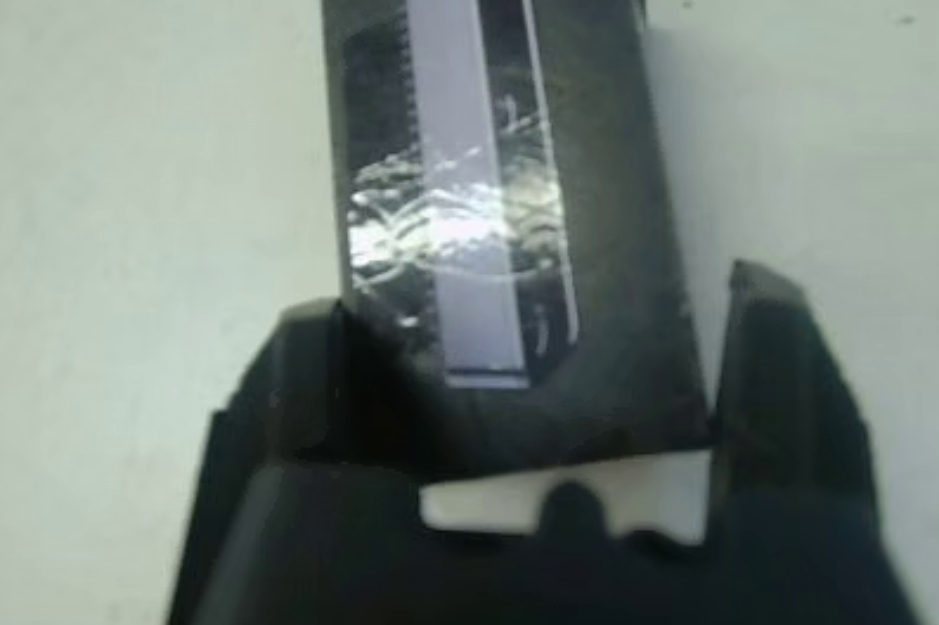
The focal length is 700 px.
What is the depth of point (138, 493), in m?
0.141
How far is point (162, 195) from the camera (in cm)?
16.6
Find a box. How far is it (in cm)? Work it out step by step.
Pixel: (514, 278)
Endpoints: (335, 172), (653, 120)
Size in pixels = √((653 − 335)² + (172 − 120)²) = 322 px
Real size ≈ 5.2 cm
Depth = focal length × real size ÷ size in pixels = 700 × 5.2 ÷ 322 = 11.3 cm
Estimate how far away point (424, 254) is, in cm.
10.9
